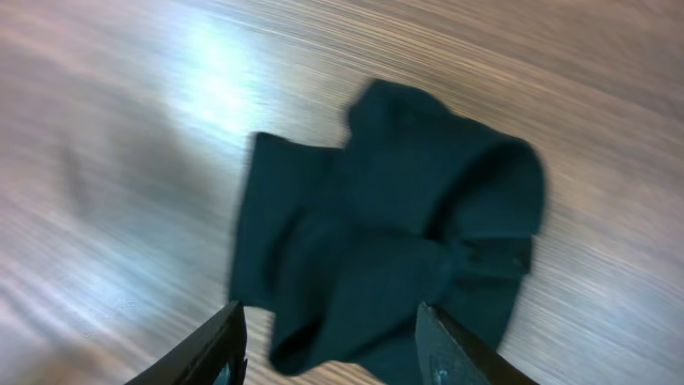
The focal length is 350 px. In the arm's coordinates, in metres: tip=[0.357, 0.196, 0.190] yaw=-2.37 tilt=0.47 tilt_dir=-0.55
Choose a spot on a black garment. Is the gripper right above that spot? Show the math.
Black garment: at (388, 224)
Spot straight below the gripper: (369, 240)
Error right in the picture ≈ 0.015 m
Error up in the picture ≈ 0.013 m
Picture right, in the arm's axes = (cos(yaw), sin(yaw)) = (cos(-2.37), sin(-2.37)) = (-0.717, -0.697)
Picture up, in the arm's axes = (-sin(yaw), cos(yaw)) = (0.697, -0.717)
Move = error right × picture right + error up × picture up = 0.015 × (-0.717, -0.697) + 0.013 × (0.697, -0.717) = (-0.002, -0.020) m
New position = tip + move = (0.357, 0.196) + (-0.002, -0.020) = (0.355, 0.176) m
Length of the move = √((-0.002)² + (-0.020)²) = 0.02010 m
Lined up (within 0.02 m)? 0.02010 ≥ 0.02, so no
